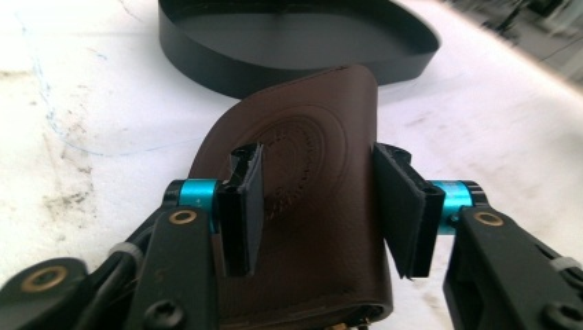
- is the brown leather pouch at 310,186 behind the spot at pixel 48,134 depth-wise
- No
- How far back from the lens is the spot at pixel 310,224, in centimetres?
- Approx. 9.6 cm
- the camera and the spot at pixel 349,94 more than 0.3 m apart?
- No
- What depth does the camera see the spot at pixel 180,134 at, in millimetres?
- Approx. 177 mm
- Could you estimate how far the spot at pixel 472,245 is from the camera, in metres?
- Approx. 0.064 m
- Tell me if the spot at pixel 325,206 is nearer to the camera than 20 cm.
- Yes
